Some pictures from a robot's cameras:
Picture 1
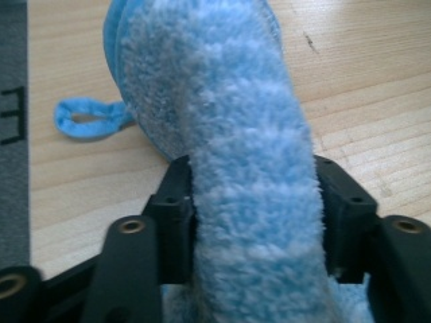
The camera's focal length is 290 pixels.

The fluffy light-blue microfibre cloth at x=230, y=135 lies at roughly three inches from the camera.
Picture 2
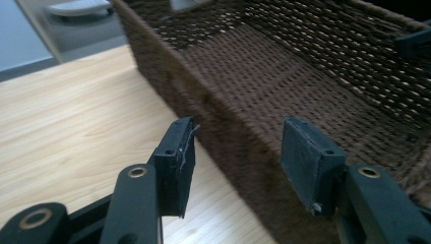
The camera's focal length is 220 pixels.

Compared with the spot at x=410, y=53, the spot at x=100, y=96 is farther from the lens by three inches.
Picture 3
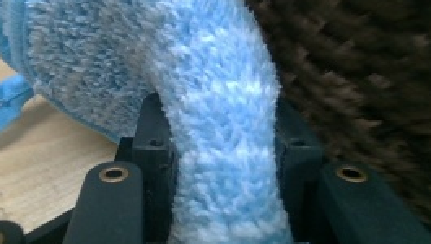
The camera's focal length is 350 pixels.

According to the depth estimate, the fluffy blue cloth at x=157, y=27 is three inches from the camera.
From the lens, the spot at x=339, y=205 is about three inches away.
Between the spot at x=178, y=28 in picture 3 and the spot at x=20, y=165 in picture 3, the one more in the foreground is the spot at x=178, y=28 in picture 3.
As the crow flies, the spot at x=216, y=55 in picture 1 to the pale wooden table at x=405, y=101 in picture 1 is six inches.
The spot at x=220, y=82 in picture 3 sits three inches from the camera.
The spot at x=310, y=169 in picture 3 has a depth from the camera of three inches.
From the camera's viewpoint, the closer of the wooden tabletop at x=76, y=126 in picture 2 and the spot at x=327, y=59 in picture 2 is the wooden tabletop at x=76, y=126 in picture 2.
